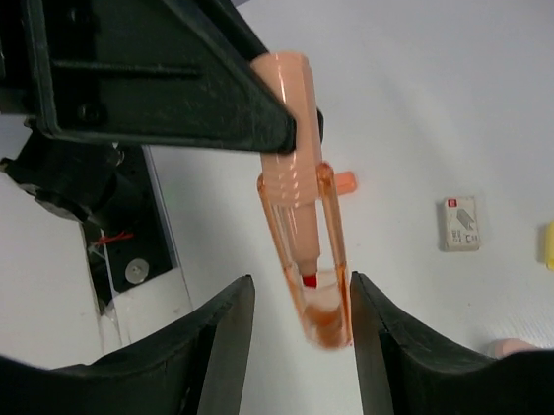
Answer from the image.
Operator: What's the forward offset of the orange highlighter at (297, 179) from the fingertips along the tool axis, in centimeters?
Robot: About 1.5 centimeters
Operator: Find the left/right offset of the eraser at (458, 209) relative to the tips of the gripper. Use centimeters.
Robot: 14.5 centimeters right
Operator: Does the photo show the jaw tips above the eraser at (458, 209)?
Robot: No
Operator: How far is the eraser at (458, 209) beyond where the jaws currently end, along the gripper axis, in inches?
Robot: About 7.0 inches
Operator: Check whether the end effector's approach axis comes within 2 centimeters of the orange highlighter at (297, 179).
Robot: No
